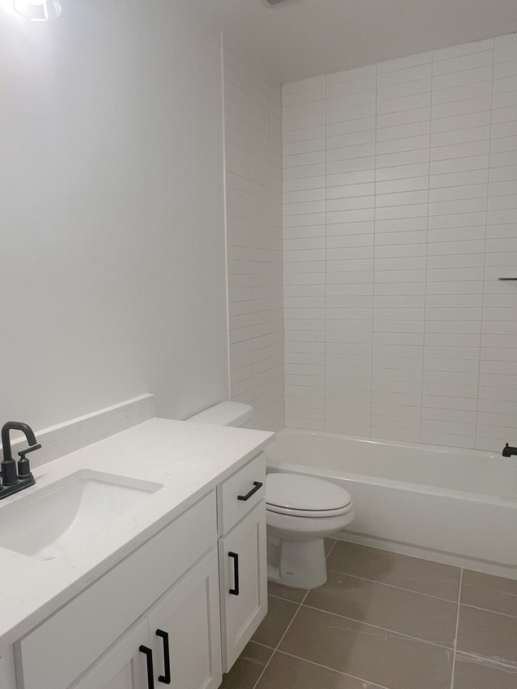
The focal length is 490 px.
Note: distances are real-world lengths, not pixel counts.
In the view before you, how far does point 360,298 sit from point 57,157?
6.63 ft

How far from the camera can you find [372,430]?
3062 mm

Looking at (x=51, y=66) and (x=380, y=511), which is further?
(x=380, y=511)

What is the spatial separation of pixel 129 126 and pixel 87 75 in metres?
0.22

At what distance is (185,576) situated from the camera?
1.20 metres

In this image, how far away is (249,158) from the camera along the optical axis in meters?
2.63

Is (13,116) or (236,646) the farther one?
(236,646)

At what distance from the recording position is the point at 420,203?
283 centimetres

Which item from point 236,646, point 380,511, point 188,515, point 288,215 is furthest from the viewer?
point 288,215

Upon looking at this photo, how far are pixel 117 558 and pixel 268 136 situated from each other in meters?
2.52

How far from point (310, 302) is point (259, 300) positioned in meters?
0.45

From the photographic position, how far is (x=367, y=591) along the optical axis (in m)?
2.20

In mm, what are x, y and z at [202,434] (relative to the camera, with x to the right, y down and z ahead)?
(-197, 303, 1622)

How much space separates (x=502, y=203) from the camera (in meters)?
2.68

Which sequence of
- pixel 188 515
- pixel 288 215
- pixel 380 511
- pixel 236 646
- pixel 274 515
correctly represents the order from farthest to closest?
pixel 288 215 > pixel 380 511 > pixel 274 515 > pixel 236 646 > pixel 188 515

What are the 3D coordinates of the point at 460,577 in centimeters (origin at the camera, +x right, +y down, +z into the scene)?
(90, 107, 233)

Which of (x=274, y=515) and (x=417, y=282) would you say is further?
(x=417, y=282)

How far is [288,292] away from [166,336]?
1391 millimetres

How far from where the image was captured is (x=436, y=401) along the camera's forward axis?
291 centimetres

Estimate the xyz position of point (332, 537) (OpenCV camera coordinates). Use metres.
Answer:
(0.38, 1.03, 2.64)

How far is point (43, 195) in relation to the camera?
1347mm

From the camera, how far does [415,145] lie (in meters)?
2.80

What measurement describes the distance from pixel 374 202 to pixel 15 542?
2540mm
